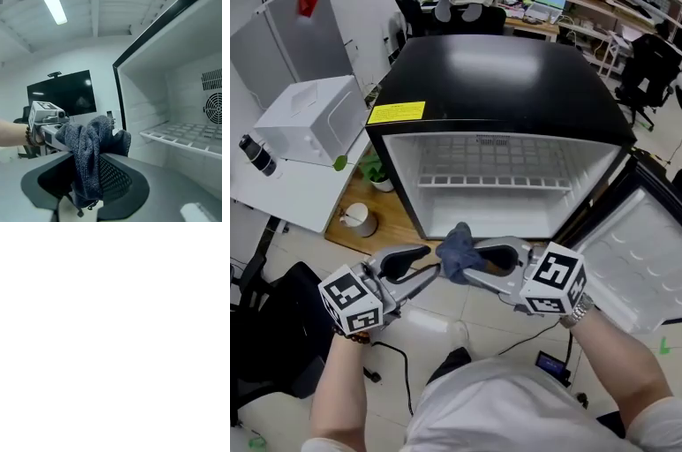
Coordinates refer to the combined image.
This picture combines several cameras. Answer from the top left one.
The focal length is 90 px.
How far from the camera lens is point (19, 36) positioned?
0.921 meters

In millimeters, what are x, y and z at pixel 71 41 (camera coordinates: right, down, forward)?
(-854, -1692, 1659)

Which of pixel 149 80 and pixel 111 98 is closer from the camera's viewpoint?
pixel 149 80

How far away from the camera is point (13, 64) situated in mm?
1335

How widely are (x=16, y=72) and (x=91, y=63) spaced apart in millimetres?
1988

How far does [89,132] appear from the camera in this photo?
0.319 feet

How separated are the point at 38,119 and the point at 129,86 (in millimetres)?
256

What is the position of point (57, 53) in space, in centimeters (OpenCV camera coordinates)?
(-116.7, -137.3, 160.3)

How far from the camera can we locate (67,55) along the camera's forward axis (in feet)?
5.405

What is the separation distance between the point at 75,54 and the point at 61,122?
81.13 inches

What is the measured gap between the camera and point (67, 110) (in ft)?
4.408

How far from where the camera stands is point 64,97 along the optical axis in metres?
1.324

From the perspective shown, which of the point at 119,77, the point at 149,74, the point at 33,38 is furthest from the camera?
the point at 33,38

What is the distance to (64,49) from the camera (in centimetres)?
163.3

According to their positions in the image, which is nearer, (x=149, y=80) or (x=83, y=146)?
(x=83, y=146)

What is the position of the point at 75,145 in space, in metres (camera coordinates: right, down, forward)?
(-0.037, 0.038, 0.089)

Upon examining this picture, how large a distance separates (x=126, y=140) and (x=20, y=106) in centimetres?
246.5

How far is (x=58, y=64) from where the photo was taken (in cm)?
161.2

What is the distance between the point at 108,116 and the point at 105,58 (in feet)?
4.412

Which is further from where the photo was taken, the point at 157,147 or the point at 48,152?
the point at 157,147

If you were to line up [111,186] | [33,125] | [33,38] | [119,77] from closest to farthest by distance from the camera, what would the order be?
[111,186], [33,125], [119,77], [33,38]

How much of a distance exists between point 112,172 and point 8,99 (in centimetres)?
287.2

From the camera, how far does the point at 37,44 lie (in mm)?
1434
